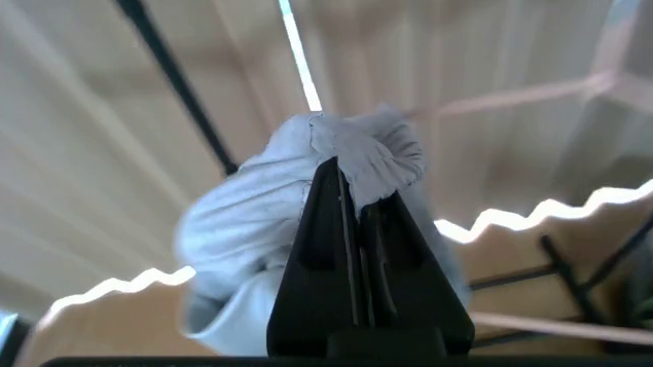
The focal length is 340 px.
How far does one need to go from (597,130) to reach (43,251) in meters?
1.47

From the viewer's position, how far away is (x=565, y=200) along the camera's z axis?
1.00 metres

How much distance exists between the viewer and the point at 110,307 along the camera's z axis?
127.9 cm

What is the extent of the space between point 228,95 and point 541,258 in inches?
40.50

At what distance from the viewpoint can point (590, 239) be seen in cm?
101.5

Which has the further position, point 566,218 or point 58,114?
point 566,218

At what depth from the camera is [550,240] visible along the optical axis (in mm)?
1046

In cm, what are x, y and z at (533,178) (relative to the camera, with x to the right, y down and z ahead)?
(55.4, -1.4, 89.8)

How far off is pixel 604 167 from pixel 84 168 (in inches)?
49.46

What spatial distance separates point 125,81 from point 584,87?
2.885ft

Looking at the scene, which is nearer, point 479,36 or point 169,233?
point 479,36

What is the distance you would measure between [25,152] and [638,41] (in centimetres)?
119.5

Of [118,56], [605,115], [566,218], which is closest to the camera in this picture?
[118,56]

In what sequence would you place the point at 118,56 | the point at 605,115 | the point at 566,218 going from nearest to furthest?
the point at 118,56 < the point at 605,115 < the point at 566,218

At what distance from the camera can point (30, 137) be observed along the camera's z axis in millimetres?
632

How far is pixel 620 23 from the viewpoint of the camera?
0.59 metres

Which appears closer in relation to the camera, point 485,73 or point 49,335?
point 485,73

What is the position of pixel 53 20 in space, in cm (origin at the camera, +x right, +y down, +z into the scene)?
(-39.4, -23.6, 47.5)

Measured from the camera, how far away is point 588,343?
0.88 metres

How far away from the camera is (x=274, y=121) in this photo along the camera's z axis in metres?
0.68

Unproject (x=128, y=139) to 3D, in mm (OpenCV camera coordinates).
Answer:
(-392, -88, 653)

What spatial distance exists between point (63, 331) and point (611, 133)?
6.175 feet

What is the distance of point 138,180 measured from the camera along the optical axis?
73.8cm
